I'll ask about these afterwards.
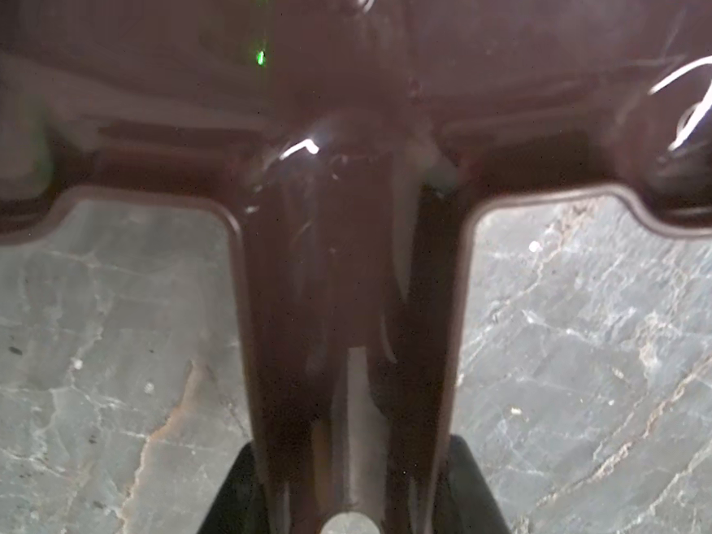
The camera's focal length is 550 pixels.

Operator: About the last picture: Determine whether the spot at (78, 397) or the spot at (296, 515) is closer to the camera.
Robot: spot at (296, 515)
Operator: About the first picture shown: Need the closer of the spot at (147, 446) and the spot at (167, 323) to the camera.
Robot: spot at (167, 323)
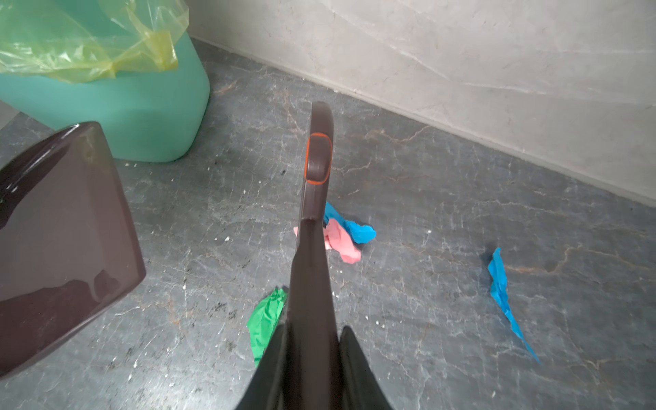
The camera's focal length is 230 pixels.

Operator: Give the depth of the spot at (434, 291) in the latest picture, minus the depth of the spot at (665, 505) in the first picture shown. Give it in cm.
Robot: 9.8
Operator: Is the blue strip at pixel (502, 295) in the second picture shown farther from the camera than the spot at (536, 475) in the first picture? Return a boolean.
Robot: True
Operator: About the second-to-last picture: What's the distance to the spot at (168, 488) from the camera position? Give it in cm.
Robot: 17.8
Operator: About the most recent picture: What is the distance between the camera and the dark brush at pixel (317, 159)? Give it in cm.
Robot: 14.8
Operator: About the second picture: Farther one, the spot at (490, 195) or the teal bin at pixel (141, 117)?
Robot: spot at (490, 195)
